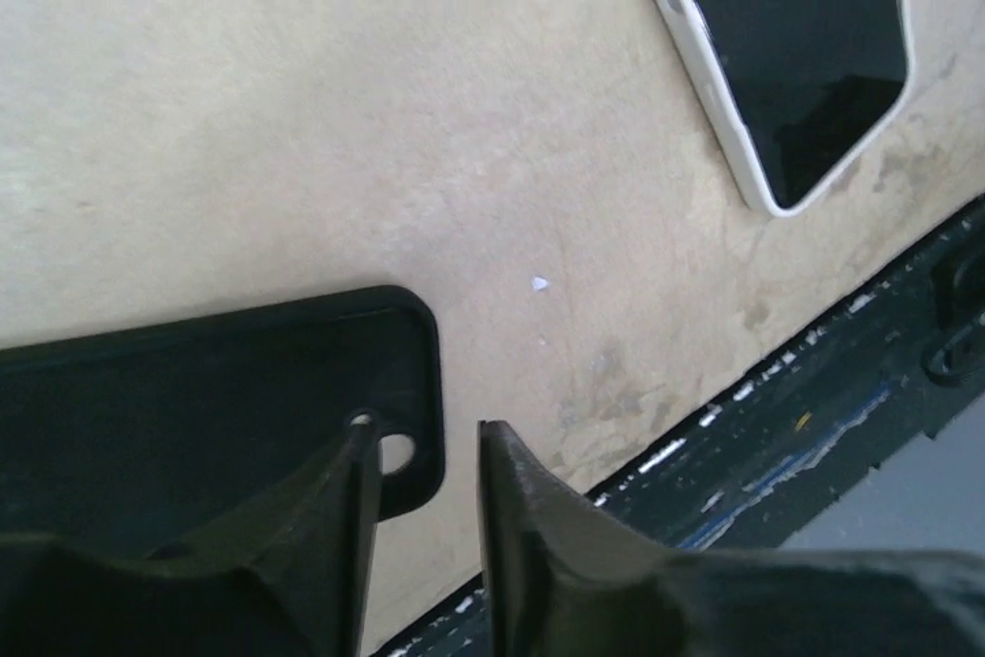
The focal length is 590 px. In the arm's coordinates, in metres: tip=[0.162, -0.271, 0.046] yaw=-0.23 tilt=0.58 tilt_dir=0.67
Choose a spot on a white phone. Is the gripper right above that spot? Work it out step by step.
White phone: pixel (796, 62)
Going straight down, the gripper lands at: (390, 374)
Gap right in the picture: about 0.132 m
Gap up in the picture: about 0.089 m
Picture right, in the arm's axes = (cos(yaw), sin(yaw)) = (cos(-0.23), sin(-0.23)) = (0.974, -0.228)
Picture up, in the arm's axes = (-sin(yaw), cos(yaw)) = (0.228, 0.974)
Move = gap right * picture right + gap up * picture up = 0.132 * (0.974, -0.228) + 0.089 * (0.228, 0.974) = (0.149, 0.057) m
New position = tip + move = (0.162, -0.271) + (0.149, 0.057) = (0.311, -0.214) m
Distance to move = sqrt(0.149^2 + 0.057^2) = 0.160 m
Lined up (within 0.02 m)? 0.160 >= 0.02, so no
